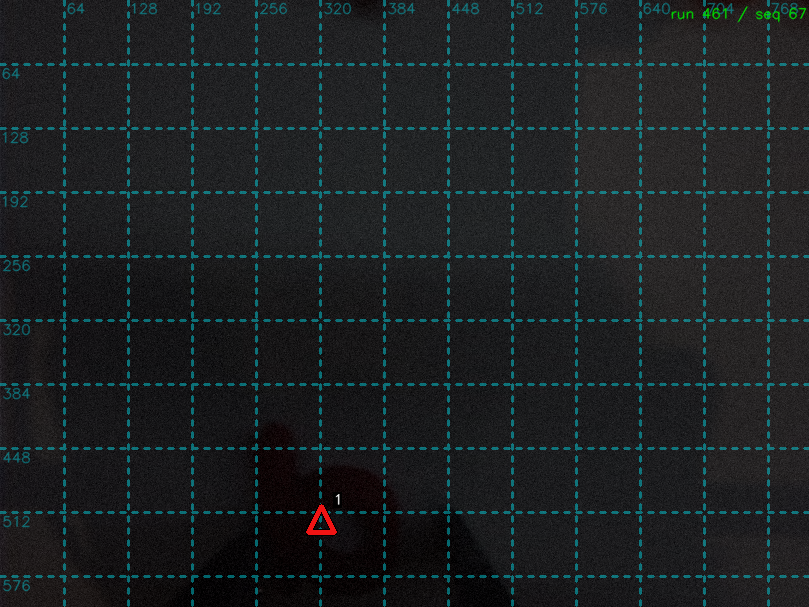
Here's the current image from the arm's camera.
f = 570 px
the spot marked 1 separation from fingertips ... 6 mm
